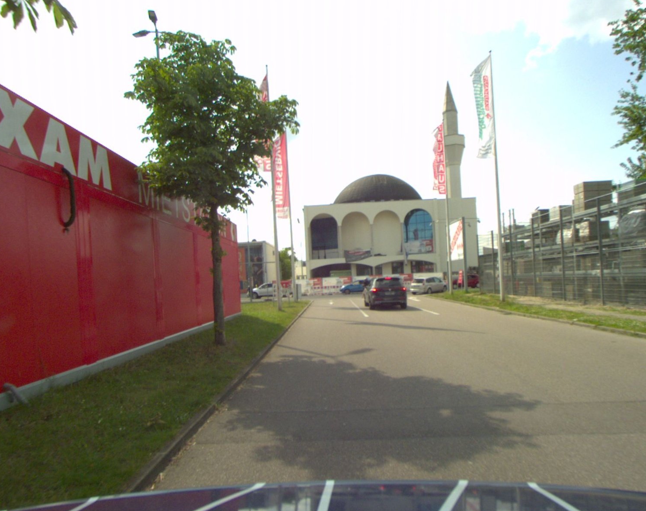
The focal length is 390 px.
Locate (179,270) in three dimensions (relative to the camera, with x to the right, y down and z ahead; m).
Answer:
(-3.42, 0.36, 9.52)

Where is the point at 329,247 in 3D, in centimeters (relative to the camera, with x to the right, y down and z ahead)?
(106, -116, 5818)

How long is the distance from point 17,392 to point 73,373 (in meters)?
0.98

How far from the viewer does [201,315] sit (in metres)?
10.8

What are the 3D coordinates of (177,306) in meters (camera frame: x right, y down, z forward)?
(-3.39, 1.21, 9.25)

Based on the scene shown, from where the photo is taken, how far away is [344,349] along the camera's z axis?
890cm

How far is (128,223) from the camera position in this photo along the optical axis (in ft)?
24.2

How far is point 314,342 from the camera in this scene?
10.6 m

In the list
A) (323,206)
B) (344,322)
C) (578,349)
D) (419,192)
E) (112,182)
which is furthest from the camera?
(419,192)

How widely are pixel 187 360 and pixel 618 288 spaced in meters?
15.0

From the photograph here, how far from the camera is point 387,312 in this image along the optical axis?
56.9 feet

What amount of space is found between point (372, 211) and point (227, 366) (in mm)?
47412

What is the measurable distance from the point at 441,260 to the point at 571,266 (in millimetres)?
36831

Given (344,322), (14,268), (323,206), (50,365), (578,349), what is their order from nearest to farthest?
(14,268)
(50,365)
(578,349)
(344,322)
(323,206)

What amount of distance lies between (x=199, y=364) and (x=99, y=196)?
3.29 m

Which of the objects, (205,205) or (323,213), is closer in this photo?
(205,205)

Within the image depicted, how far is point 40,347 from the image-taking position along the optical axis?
491 centimetres

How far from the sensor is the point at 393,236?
5473 cm

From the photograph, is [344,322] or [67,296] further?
[344,322]

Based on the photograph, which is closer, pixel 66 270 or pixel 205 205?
pixel 66 270

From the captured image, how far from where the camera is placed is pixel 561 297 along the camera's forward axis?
58.5 feet

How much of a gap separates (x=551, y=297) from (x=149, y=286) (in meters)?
18.6

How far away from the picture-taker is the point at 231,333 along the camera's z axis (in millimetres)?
10985
